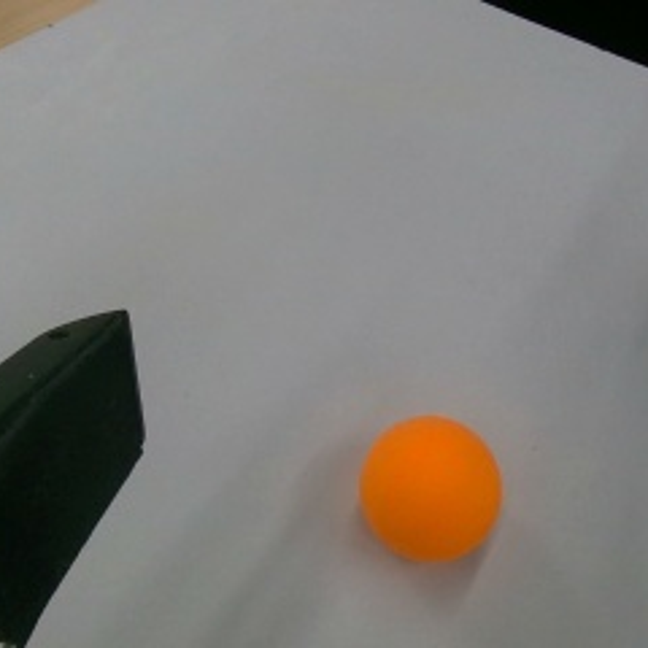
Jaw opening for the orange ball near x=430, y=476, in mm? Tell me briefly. The real-world width of the orange ball near x=430, y=476 is close to 38 millimetres.
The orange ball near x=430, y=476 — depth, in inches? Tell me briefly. Seen from the camera, the orange ball near x=430, y=476 lies at a depth of 6.0 inches.
